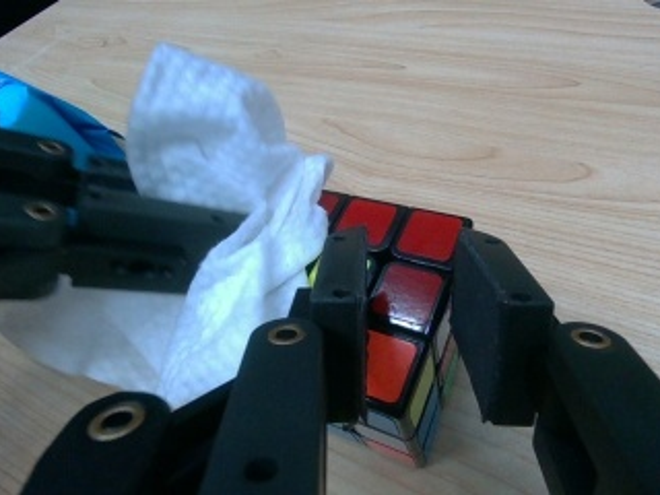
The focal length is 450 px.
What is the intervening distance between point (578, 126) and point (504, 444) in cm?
15.2

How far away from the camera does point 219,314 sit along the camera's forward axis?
0.312ft

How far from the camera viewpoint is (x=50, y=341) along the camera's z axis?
0.401 feet

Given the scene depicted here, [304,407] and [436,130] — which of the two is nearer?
[304,407]

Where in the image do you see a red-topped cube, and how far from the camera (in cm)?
(394, 300), 9.2 cm

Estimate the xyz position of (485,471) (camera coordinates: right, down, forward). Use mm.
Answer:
(46, 67, 130)

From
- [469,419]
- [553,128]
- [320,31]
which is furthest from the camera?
[320,31]

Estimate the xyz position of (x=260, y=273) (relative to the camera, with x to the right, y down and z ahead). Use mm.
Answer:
(-14, 5, 96)

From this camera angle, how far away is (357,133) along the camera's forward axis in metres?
0.240

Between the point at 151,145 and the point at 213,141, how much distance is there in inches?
0.57

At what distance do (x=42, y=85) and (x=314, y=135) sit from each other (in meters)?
0.255

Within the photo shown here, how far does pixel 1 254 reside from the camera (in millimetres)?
89

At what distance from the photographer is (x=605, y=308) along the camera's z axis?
14.9 centimetres

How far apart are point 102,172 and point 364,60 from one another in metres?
0.210

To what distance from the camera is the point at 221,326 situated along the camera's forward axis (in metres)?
0.094

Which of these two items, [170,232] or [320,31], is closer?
[170,232]

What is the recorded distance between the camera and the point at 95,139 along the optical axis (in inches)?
9.49

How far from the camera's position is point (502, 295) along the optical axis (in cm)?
6.9
